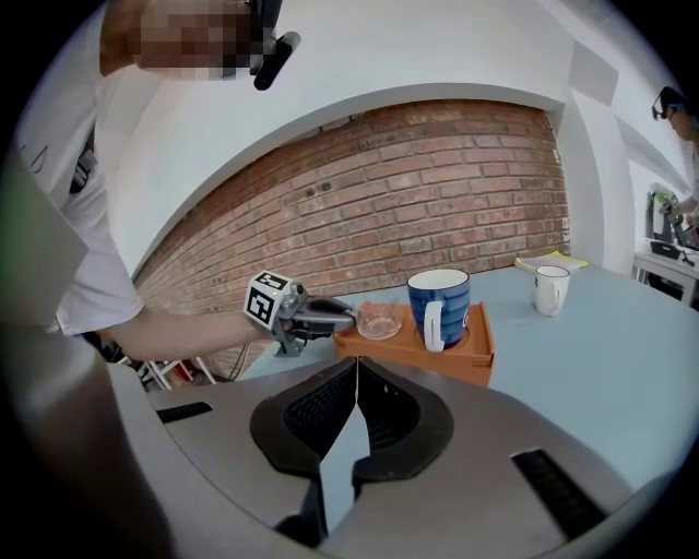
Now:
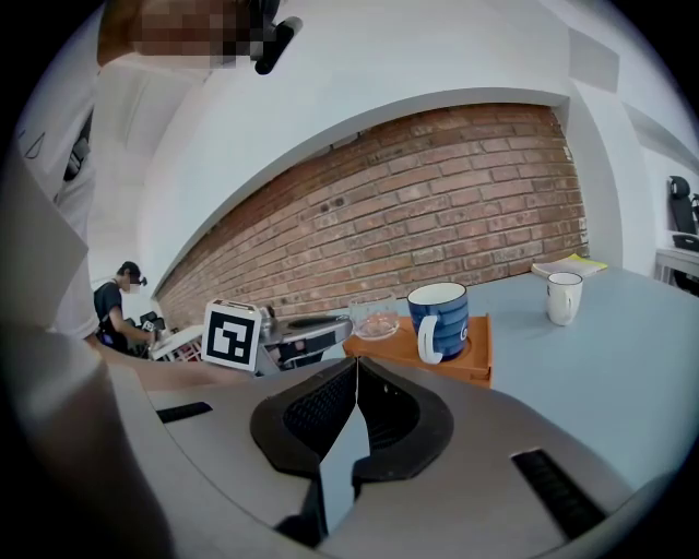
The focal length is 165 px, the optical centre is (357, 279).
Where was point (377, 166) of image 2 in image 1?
[367, 152]
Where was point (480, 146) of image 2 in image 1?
[472, 141]
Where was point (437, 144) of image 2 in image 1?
[430, 135]
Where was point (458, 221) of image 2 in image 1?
[446, 212]
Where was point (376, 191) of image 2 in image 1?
[365, 177]
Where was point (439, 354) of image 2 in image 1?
[442, 341]
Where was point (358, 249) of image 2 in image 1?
[344, 236]
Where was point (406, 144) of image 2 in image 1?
[399, 132]
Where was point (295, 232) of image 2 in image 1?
[277, 217]
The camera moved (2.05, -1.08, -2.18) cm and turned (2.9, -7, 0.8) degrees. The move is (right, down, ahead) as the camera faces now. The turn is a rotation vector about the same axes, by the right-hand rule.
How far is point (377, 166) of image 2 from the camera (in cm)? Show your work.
Match in image 1: (367, 152)
Lens distortion: too large to triangulate
Estimated depth ~ 54.3 cm
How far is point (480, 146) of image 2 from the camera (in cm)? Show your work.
Match in image 1: (472, 141)
Lens distortion: too large to triangulate
Estimated depth ~ 41.2 cm
